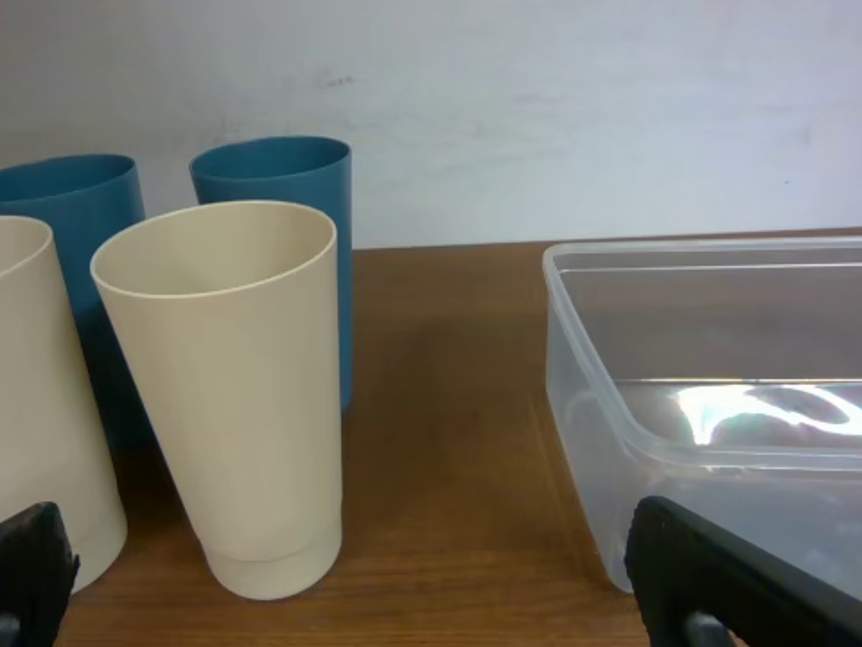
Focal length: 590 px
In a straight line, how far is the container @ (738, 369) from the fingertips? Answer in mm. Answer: 383 millimetres
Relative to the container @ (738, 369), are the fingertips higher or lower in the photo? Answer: lower
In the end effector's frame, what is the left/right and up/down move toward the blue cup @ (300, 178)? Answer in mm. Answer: left by 27 millimetres, up by 11 millimetres
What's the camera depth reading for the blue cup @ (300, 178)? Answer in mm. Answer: 285 millimetres
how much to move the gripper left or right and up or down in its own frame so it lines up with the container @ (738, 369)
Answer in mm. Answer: right by 253 millimetres, down by 122 millimetres
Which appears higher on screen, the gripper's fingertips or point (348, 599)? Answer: the gripper's fingertips
